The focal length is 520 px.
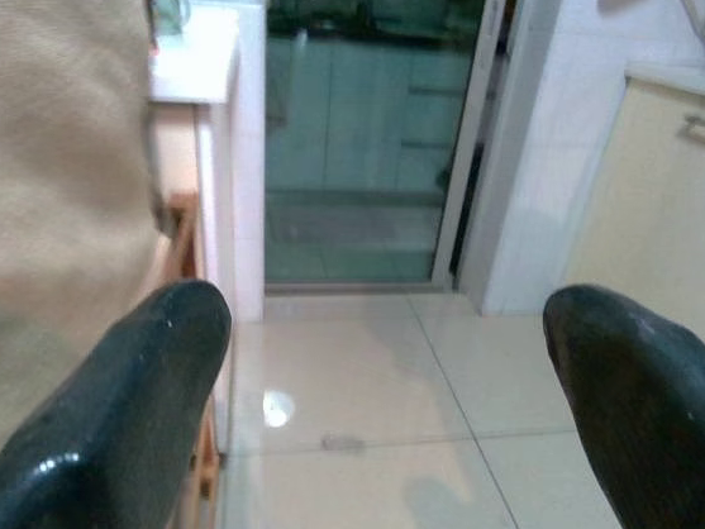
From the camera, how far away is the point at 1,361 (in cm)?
24.2

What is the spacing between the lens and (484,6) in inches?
50.45

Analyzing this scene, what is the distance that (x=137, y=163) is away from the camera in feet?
1.401

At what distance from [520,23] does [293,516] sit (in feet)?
3.956

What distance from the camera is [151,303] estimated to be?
8.3 cm

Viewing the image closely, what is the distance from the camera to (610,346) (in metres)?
0.081

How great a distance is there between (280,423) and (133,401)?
110.6 centimetres

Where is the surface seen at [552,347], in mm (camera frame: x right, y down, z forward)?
(38, 16, 100)

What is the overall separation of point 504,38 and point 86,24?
1200 millimetres

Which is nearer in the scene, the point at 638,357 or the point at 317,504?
the point at 638,357

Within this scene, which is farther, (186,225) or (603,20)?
(603,20)

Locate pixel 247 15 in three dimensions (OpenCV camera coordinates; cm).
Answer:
(-21.4, -50.6, 104.4)

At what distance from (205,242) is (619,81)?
1.074m

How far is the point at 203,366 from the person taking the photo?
0.088 meters

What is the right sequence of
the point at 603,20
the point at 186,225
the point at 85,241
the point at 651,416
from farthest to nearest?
1. the point at 603,20
2. the point at 186,225
3. the point at 85,241
4. the point at 651,416

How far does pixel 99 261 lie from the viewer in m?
0.329

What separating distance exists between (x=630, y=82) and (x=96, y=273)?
1336mm

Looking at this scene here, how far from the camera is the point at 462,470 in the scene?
106.2 centimetres

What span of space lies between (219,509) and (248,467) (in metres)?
0.095

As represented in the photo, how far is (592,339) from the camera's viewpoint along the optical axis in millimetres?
85

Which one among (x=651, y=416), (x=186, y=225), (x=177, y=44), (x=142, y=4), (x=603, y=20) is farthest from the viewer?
(x=603, y=20)

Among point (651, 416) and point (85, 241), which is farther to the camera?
point (85, 241)

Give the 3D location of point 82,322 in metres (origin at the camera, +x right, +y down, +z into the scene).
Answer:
(-0.158, 0.034, 0.301)
